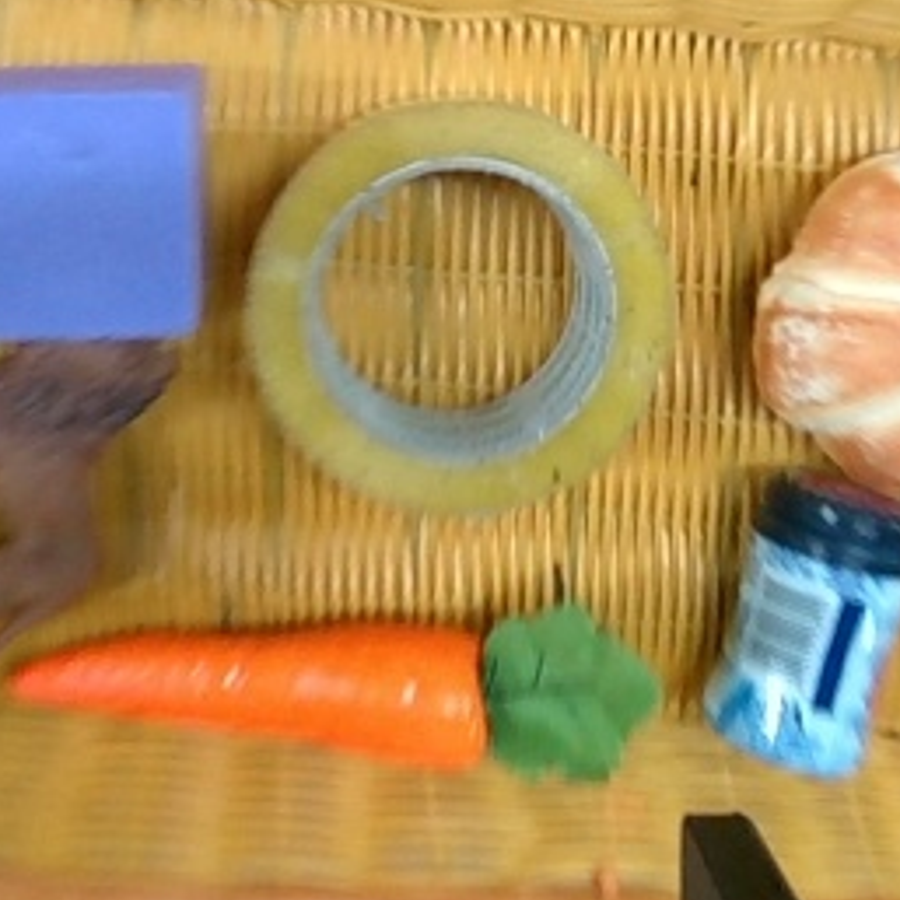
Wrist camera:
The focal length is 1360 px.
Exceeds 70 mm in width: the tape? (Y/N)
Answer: Y
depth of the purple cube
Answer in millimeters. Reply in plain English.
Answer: The camera is separated from the purple cube by 327 mm.
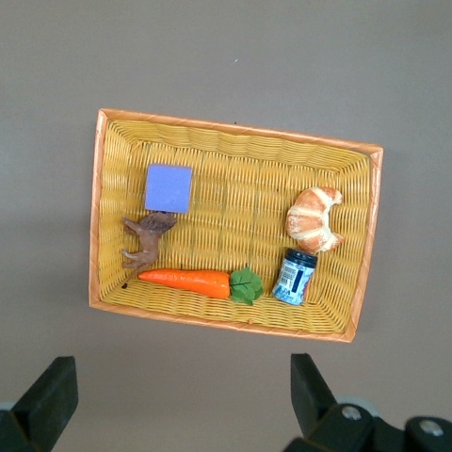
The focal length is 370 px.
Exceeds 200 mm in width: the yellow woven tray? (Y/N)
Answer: Y
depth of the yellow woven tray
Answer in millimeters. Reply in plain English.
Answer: The camera is separated from the yellow woven tray by 554 mm.
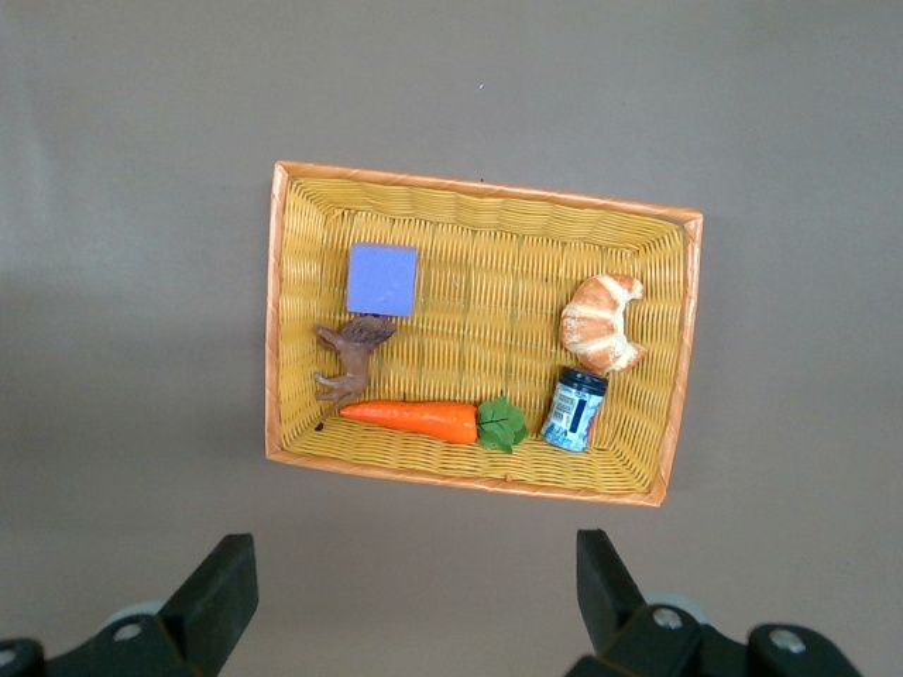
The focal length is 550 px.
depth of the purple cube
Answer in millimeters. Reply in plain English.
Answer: The camera is separated from the purple cube by 495 mm.
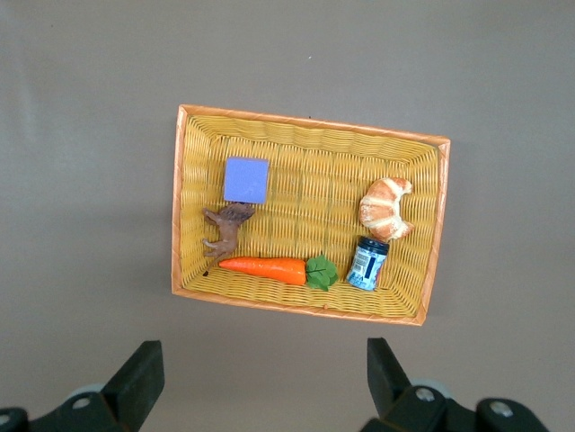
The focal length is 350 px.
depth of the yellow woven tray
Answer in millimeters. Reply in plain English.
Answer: The camera is separated from the yellow woven tray by 554 mm.
